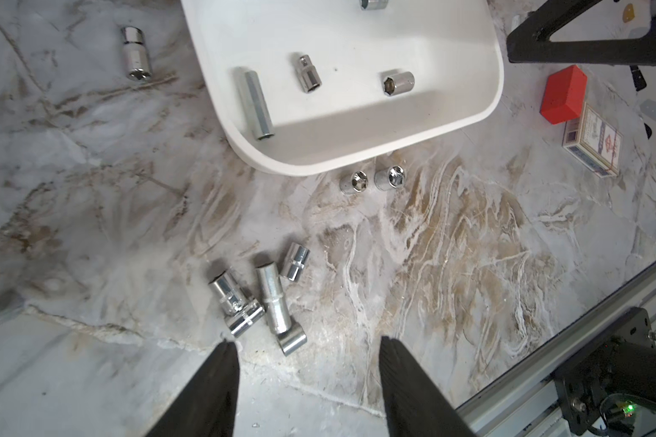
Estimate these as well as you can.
Operator: If a banner gradually covered the image from the bottom up, which of the chrome socket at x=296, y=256 or the red block at x=562, y=106 would be hidden first?
A) the chrome socket
B) the red block
Robot: A
Operator: Suppose one were moved onto the camera's line of sight to the other, both keeping their distances. Which of the red block at x=562, y=106 or the chrome socket would be blocked?
A) the chrome socket
B) the red block
Robot: B
Operator: Which side of the chrome socket, right or left from the camera's view, is nearer to the red block at x=562, y=106 for a hand to reach in?
A) left
B) right
Robot: B
Operator: Which side of the photo is the red block at x=562, y=106 not on, right or left?
A) right
B) left
Robot: B
Operator: With y measured upward from the image's bottom edge, which of the chrome socket or the red block at x=562, y=106 comes first when sorting by y ascending?
A) the chrome socket
B) the red block
Robot: A
